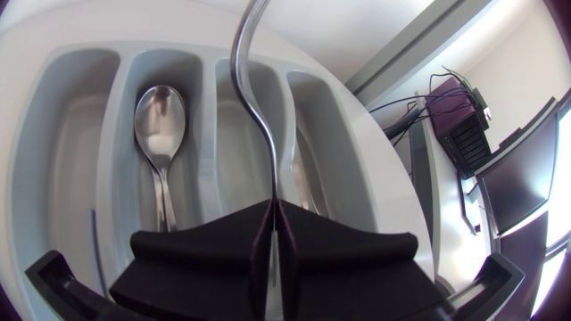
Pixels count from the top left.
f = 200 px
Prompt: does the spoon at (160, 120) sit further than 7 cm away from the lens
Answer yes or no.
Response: Yes.

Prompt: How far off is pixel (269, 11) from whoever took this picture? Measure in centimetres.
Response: 37.6 cm.

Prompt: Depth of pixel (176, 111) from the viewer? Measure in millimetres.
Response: 144 mm.

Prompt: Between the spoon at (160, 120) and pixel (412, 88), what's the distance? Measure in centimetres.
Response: 94.8 cm.

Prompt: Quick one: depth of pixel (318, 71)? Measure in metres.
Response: 0.205 m.

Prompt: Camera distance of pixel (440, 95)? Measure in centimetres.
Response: 58.7 cm.

